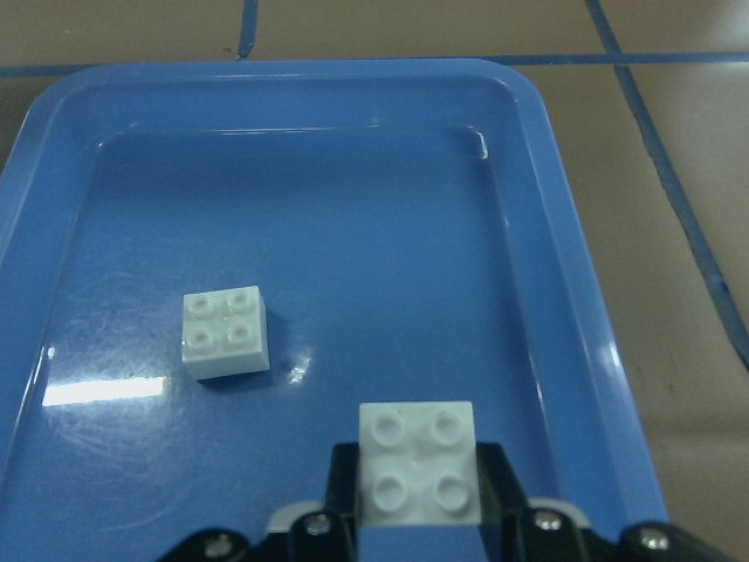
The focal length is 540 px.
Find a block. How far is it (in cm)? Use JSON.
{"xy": [417, 445], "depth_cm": 14.6}
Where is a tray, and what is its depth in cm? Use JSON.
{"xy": [389, 196], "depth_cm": 28.5}
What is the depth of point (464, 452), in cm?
14.5
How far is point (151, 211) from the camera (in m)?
0.279
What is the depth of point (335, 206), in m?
0.281
